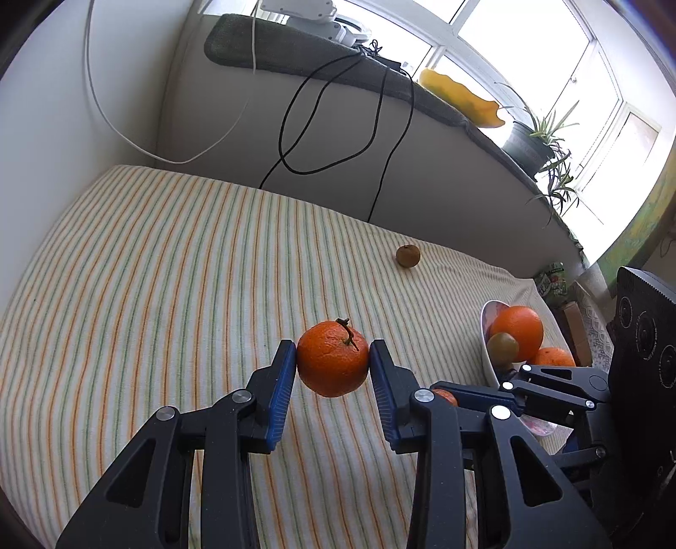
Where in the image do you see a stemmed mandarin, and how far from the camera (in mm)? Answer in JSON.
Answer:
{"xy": [333, 359], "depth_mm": 108}

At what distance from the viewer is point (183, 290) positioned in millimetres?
152

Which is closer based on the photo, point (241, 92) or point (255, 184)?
point (241, 92)

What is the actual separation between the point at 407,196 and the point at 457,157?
0.125m

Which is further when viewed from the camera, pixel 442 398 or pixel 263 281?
pixel 263 281

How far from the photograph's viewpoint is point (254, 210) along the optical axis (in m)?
0.234

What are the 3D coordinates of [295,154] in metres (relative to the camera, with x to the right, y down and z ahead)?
(-0.055, -0.187, 0.351)

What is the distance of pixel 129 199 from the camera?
0.567 ft

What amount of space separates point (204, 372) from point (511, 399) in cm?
17.4

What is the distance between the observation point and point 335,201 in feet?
1.448

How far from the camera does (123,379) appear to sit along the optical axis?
0.099 m

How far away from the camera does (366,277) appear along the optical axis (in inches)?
9.48

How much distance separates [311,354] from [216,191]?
19.9 centimetres

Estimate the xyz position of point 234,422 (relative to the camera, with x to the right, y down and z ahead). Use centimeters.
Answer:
(-2.9, 4.2, 6.5)

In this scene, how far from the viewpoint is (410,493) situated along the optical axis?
0.119 m

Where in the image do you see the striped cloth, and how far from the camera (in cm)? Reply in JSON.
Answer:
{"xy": [169, 275], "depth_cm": 15.3}

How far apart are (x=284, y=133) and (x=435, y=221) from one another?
0.350 m

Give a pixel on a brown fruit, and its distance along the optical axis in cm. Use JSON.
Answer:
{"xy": [408, 256], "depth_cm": 27.1}

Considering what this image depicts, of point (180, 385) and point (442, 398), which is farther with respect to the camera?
point (180, 385)

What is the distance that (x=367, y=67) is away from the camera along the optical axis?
0.271 m
